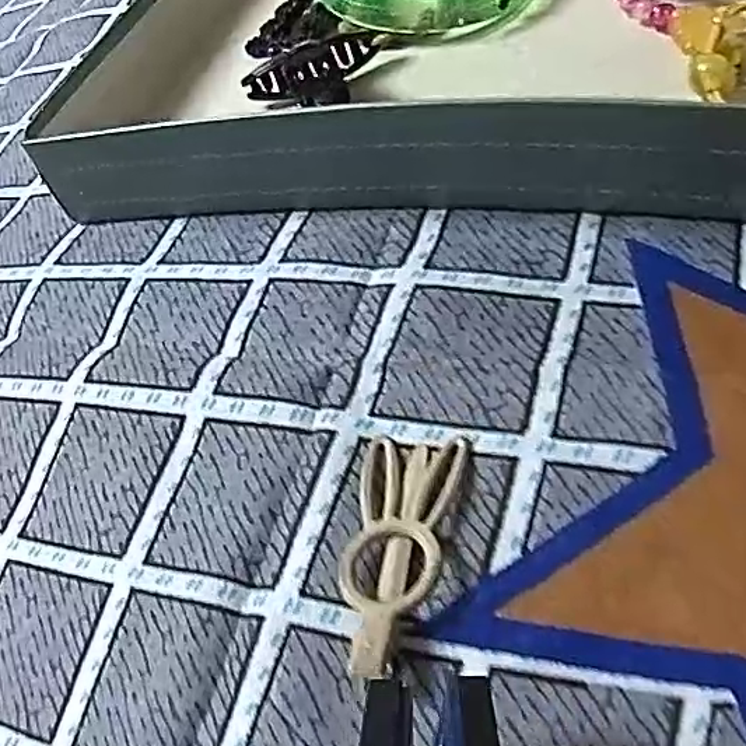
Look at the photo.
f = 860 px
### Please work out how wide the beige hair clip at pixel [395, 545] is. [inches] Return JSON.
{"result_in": 0.8}

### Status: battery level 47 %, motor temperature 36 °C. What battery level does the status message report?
The reported battery level is 47 %.

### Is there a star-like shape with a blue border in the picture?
Yes, a star-like shape with a blue border is visible on the right side.

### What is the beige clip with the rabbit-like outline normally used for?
Holding hair in place.

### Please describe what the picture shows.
The picture shows a beige clip with a rabbit-like outline in front of a gripper on a grey and white patterned cloth, beside part of a brown shape edged in blue and a dark-sided tray holding several colourful items.

